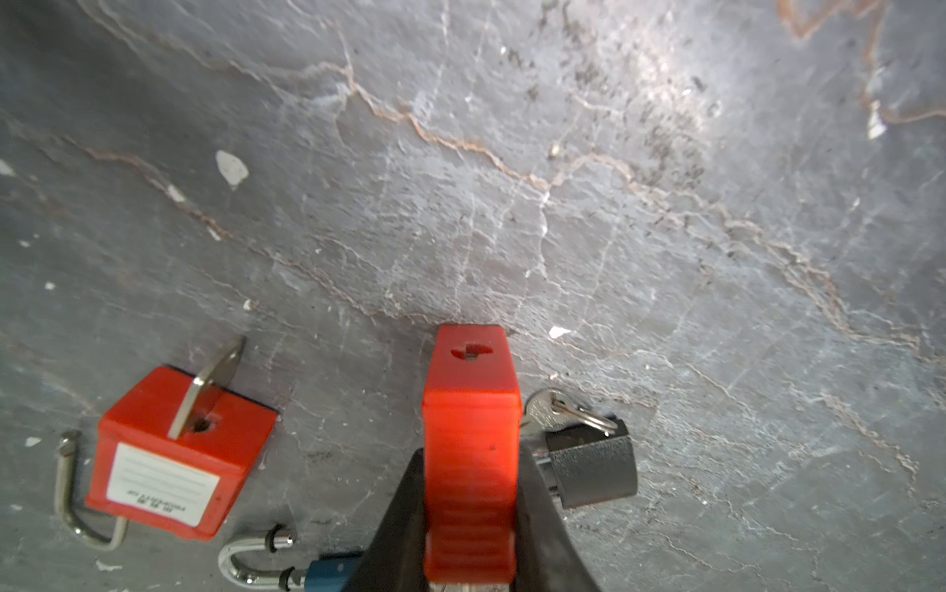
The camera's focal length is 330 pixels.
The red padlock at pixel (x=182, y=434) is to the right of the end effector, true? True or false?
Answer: False.
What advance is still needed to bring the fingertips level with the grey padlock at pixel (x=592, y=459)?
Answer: Approximately 13 millimetres.
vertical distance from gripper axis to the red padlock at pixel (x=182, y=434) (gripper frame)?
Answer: Up: 12 millimetres.
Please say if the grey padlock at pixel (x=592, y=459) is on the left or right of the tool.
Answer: Right.
